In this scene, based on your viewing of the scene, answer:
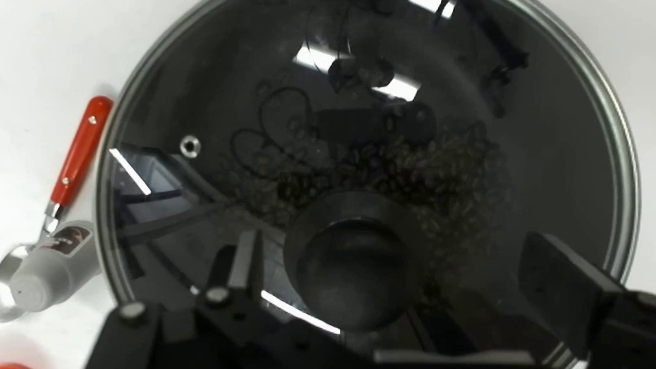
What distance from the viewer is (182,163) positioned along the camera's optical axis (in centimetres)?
26.6

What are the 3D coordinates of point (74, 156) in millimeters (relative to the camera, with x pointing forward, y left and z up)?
(324, 178, 19)

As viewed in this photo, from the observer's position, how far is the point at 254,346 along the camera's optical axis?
0.304 ft

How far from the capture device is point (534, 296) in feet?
0.506

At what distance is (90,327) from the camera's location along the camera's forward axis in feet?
1.222

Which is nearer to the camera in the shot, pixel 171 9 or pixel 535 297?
pixel 535 297

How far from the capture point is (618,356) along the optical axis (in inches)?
3.67

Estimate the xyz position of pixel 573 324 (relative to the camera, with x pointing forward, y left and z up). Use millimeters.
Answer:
(135, -68, -39)

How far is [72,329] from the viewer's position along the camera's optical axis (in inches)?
14.73

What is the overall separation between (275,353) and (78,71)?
0.982ft

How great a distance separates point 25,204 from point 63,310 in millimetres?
91

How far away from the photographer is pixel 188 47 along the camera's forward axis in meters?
0.231

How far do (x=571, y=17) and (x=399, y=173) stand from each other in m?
0.139

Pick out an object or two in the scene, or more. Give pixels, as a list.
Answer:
- knob (354, 274)

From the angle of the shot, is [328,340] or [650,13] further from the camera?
[650,13]

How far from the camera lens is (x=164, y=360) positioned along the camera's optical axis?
0.338 feet

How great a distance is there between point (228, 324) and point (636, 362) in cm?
8.1

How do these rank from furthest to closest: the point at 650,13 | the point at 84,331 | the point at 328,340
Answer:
the point at 84,331, the point at 650,13, the point at 328,340
